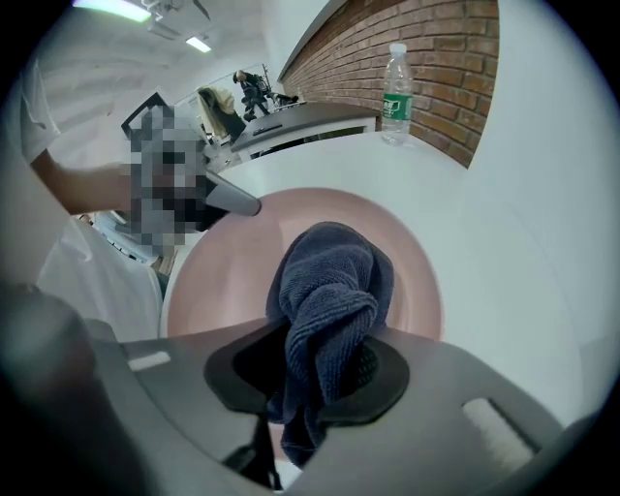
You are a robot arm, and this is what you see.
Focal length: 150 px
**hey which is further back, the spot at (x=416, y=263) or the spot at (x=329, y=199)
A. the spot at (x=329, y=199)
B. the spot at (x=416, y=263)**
A. the spot at (x=329, y=199)

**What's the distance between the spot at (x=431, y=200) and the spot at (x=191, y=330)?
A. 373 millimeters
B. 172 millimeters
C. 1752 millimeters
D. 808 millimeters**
A. 373 millimeters

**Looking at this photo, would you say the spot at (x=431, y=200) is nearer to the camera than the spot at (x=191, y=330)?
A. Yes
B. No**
B. No

